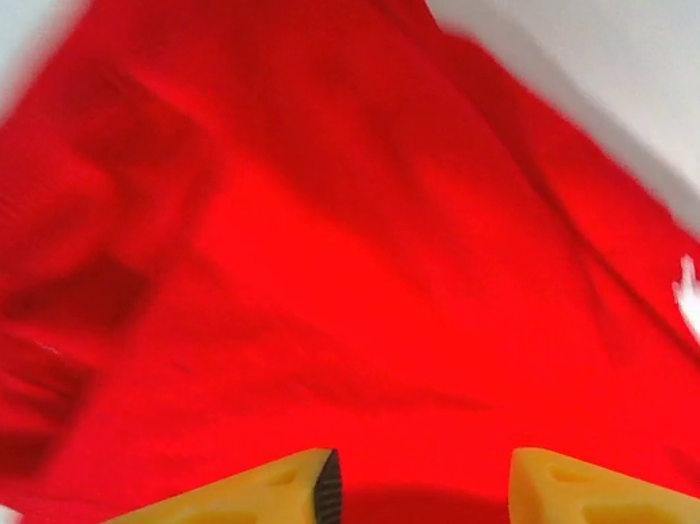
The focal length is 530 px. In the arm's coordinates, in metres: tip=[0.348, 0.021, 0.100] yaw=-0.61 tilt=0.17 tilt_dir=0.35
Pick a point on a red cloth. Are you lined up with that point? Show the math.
Red cloth: at (387, 265)
Where the gripper would land: (397, 313)
Gap right in the image ≈ -0.002 m
Gap up in the image ≈ 0.015 m
Image right, in the arm's axes = (cos(yaw), sin(yaw)) = (cos(-0.61), sin(-0.61)) = (0.820, -0.573)
Image up, in the arm's axes = (-sin(yaw), cos(yaw)) = (0.573, 0.820)
Move = gap right * image right + gap up * image up = -0.002 * (0.820, -0.573) + 0.015 * (0.573, 0.820) = (0.007, 0.013) m
New position = tip + move = (0.348, 0.021) + (0.007, 0.013) = (0.355, 0.034) m
Distance to move = sqrt(0.007^2 + 0.013^2) = 0.015 m
Lined up (within 0.02 m)? 0.015 < 0.02, so yes
